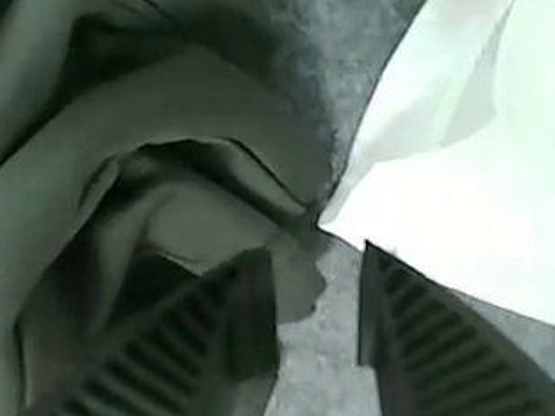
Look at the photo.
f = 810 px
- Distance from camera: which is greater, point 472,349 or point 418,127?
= point 418,127
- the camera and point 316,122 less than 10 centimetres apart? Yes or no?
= no
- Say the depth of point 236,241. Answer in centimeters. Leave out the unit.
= 15.3
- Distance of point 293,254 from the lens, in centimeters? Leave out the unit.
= 16.1
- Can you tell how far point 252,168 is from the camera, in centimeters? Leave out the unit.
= 14.9
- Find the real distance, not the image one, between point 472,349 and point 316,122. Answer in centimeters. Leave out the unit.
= 7.1
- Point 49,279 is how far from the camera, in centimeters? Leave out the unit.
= 13.7
